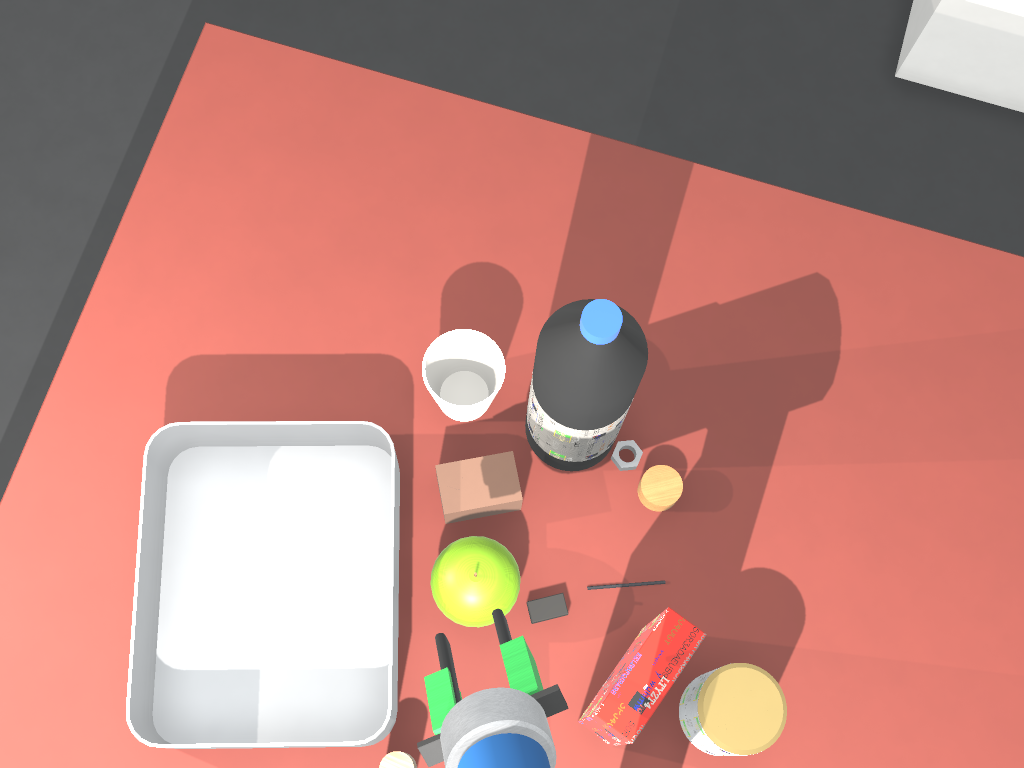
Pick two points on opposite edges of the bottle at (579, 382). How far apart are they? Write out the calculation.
Physical span ≈ 8.4 cm
Edges: (534, 363), (629, 404)
Apparent span = √((629 − 534)² + (404 − 363)²) = 103 px
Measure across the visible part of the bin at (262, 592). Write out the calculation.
Physical span ≈ 28.9 cm
Edges: (261, 747), (265, 421)
Apparent span = √((265 − 261)² + (747 − 421)²) = 326 px
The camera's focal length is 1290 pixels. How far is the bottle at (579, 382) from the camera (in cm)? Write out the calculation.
Depth = focal length × physical span / apparent span = 1290 × 8.4 / 103 = 105.2 cm
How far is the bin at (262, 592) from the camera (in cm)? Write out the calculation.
Depth = focal length × physical span / apparent span = 1290 × 28.9 / 326 = 114.4 cm
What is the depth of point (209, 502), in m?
1.199
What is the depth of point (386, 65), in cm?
217.5
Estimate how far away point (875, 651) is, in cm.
118.0
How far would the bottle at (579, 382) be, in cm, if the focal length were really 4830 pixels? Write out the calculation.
Depth = focal length × physical span / apparent span = 4830 × 8.4 / 103 = 393.9 cm
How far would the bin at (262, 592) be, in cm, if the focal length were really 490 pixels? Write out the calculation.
Depth = focal length × physical span / apparent span = 490 × 28.9 / 326 = 43.4 cm
